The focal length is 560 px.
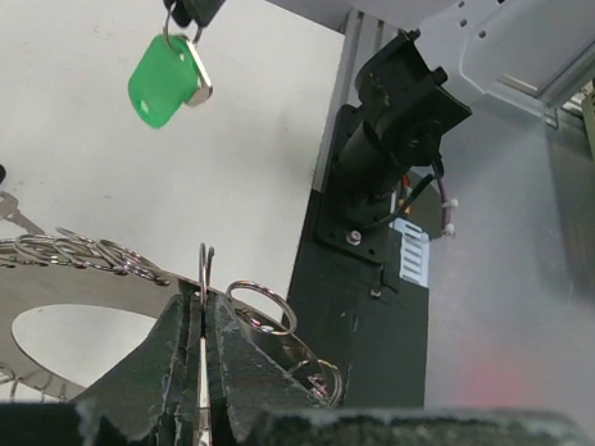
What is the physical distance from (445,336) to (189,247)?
24.0 cm

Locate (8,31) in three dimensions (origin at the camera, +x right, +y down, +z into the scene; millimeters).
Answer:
(-278, -186, 504)

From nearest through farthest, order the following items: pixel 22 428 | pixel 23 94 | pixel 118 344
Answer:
pixel 22 428
pixel 118 344
pixel 23 94

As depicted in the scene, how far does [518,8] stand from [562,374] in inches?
12.83

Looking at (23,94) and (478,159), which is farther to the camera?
(478,159)

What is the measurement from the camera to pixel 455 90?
0.448m

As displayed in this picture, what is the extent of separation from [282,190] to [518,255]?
10.38 inches

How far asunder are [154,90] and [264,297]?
28.5 centimetres

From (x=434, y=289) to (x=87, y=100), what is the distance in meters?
0.364

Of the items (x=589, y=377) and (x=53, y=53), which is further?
(x=589, y=377)

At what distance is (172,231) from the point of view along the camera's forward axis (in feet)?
1.468

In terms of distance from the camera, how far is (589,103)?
82.4 centimetres

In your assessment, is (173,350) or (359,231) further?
(359,231)

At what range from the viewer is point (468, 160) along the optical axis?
2.219 feet

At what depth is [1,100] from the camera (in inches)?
17.85

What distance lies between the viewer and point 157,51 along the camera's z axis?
0.583ft

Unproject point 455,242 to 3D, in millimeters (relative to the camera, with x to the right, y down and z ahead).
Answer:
(156, 21, 589)

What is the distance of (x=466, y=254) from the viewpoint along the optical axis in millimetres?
585

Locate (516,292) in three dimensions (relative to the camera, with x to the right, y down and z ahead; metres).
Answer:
(0.211, 0.069, 0.582)

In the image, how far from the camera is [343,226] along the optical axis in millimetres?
525

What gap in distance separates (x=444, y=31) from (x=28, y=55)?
1.198ft

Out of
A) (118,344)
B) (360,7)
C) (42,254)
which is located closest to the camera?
(42,254)

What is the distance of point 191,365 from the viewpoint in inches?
3.70
